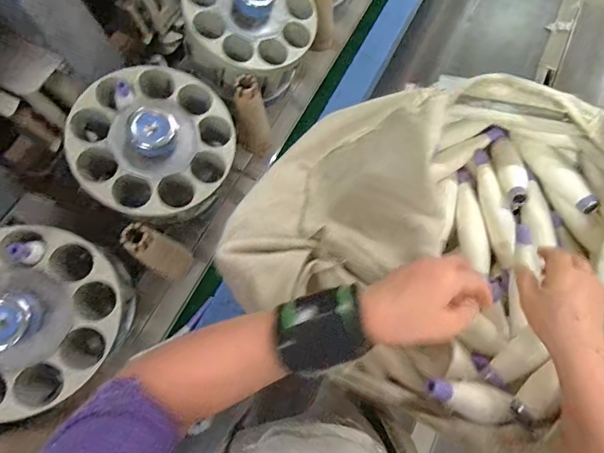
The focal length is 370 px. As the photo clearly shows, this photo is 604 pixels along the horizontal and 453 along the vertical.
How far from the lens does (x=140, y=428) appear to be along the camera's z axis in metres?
0.278

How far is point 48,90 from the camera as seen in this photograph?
712mm

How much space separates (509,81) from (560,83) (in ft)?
5.004

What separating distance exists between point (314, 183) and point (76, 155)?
1.222 ft

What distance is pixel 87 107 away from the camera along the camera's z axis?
0.597m

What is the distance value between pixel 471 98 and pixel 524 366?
351mm

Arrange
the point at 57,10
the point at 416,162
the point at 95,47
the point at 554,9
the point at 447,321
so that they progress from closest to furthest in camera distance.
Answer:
the point at 447,321 < the point at 416,162 < the point at 57,10 < the point at 95,47 < the point at 554,9

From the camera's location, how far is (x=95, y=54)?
2.687 ft

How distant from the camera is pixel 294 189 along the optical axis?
526mm

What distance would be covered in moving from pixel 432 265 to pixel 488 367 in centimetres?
21.8

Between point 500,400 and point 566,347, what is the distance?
124mm

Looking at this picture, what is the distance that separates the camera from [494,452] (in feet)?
1.282

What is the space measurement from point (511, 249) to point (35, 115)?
866 millimetres

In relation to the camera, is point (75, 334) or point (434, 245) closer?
point (434, 245)

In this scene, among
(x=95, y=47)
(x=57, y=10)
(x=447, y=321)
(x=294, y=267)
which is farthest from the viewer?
(x=95, y=47)

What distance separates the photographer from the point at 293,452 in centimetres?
32.8

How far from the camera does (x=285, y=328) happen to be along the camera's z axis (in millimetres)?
297

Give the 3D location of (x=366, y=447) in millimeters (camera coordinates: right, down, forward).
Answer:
(60, 202, 353)

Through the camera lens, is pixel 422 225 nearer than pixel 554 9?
Yes

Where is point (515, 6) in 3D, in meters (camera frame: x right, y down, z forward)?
(1.073, -1.108, 1.726)

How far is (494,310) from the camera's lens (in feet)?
1.598

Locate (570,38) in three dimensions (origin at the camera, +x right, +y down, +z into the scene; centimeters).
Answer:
(126.9, -88.8, 161.9)

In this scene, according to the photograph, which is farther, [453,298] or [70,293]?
[70,293]
